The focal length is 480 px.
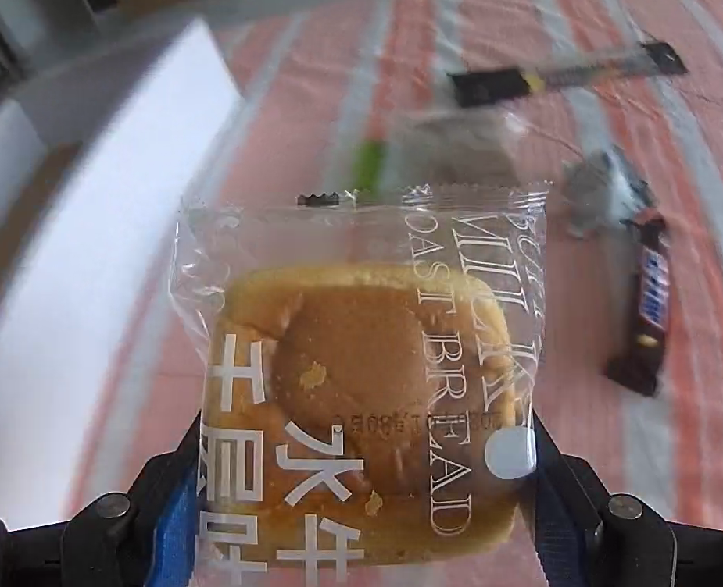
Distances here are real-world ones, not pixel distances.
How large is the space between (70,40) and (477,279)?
3.994 meters

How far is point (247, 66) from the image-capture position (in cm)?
47.7

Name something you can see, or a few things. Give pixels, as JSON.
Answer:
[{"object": "clear-wrapped milk toast bread", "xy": [362, 414]}]

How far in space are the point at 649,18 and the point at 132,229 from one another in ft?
1.744

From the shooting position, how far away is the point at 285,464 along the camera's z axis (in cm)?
9.5

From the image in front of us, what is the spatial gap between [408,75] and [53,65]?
339.4cm

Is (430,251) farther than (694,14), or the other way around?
(694,14)

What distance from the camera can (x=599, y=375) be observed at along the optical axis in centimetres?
21.6

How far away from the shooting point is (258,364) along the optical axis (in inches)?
4.17

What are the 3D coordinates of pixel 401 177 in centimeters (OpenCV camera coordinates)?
(2.5, -7.3, 29.7)

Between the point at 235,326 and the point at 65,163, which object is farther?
the point at 65,163

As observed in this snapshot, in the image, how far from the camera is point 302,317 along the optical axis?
11.1 cm

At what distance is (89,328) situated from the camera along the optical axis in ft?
0.937

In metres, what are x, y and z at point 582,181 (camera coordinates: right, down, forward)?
(0.124, -0.063, 0.246)

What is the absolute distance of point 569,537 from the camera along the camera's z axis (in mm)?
73

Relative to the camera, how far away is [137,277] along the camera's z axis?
0.331m

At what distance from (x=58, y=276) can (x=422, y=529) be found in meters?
0.268

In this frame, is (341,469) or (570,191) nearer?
(341,469)
